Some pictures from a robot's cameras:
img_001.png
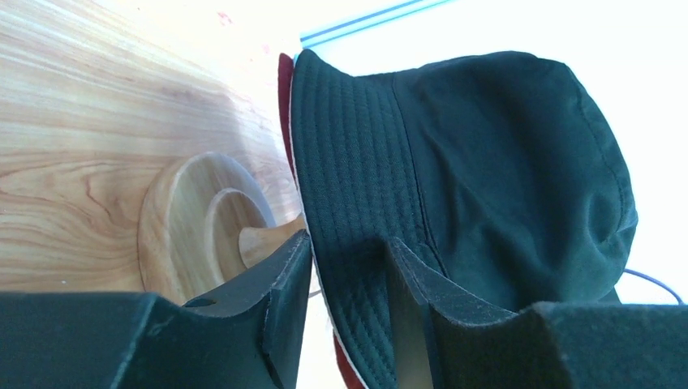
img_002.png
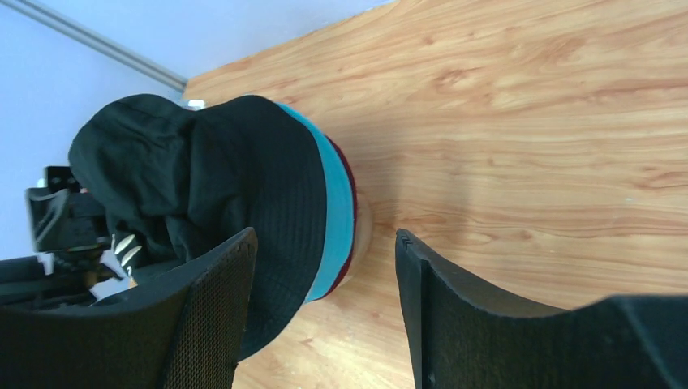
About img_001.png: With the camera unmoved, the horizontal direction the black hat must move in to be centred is left.
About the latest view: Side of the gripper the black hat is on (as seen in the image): left
